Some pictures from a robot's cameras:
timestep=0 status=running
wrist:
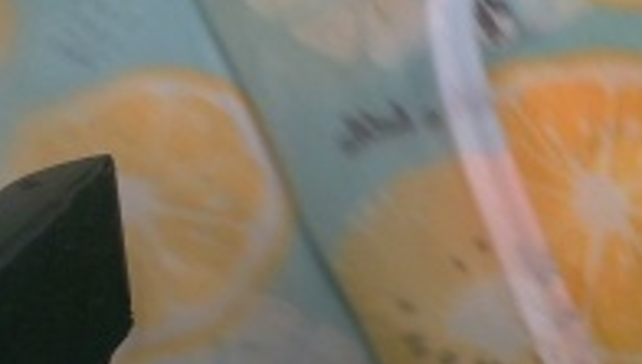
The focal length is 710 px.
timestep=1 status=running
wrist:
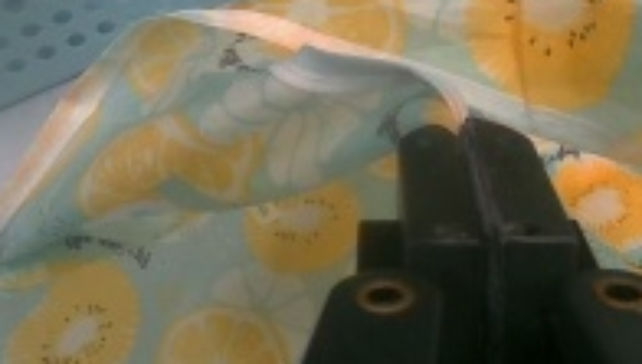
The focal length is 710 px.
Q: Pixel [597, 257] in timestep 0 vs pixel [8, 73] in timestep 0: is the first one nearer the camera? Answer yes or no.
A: Yes
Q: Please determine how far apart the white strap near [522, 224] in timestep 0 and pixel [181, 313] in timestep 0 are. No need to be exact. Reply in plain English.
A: The vector from the white strap near [522, 224] in timestep 0 to pixel [181, 313] in timestep 0 has a length of 6 centimeters.
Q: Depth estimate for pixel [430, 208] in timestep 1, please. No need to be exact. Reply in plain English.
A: From the lens, pixel [430, 208] in timestep 1 is about 9 centimeters away.
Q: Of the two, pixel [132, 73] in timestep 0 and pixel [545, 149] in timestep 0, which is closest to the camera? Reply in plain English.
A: Between pixel [545, 149] in timestep 0 and pixel [132, 73] in timestep 0, the nearer to the camera turns out to be pixel [545, 149] in timestep 0.
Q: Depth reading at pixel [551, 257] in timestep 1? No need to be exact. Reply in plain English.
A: In camera coordinates, pixel [551, 257] in timestep 1 has a depth of 8 centimeters.
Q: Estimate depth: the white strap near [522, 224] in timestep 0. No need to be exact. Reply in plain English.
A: The distance between the lens and the white strap near [522, 224] in timestep 0 is 11 centimeters.
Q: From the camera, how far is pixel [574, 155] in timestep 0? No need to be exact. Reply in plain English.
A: The estimated depth of pixel [574, 155] in timestep 0 from the camera is 11 centimeters.
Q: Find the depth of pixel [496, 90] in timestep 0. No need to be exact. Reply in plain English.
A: Looking through the camera, pixel [496, 90] in timestep 0 is about 12 centimeters away.
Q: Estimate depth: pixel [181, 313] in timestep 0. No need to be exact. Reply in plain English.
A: Pixel [181, 313] in timestep 0 sits 12 centimeters from the camera.
